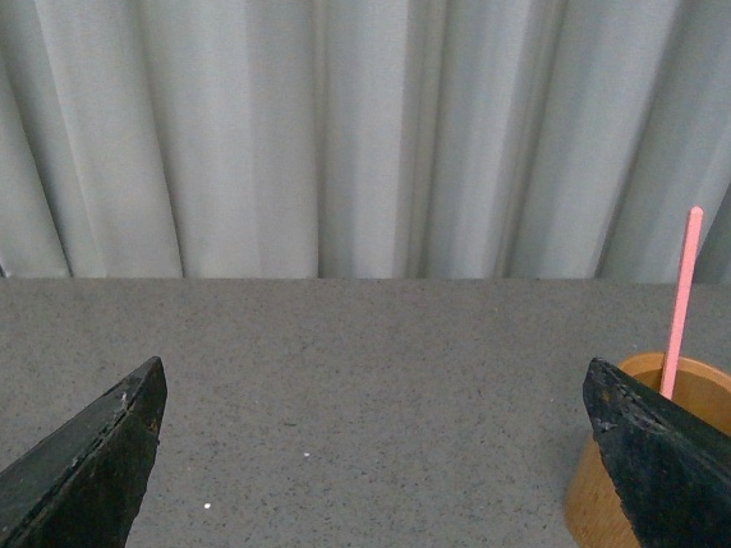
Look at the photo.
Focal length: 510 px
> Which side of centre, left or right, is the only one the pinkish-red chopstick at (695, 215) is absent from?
left
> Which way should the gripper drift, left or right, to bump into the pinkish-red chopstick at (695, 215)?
right
